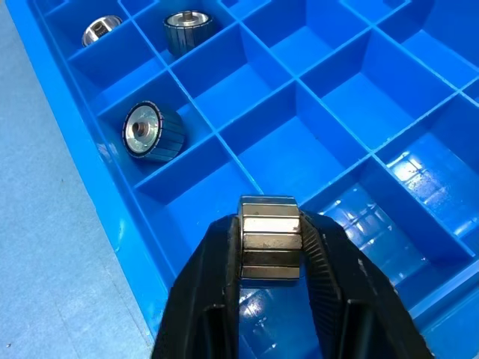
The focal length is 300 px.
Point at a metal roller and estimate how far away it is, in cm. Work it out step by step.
Position in the image: (153, 132)
Edges: (124, 122), (181, 144)
Span in the image = √((181 - 124)² + (144 - 122)²) = 61 px
Actual span ≈ 3.5 cm
Depth = focal length × actual span / span in the image = 300 × 3.5 / 61 = 17.2 cm
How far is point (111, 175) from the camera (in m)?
0.124
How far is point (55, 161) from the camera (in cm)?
20.7
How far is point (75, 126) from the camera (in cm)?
13.9
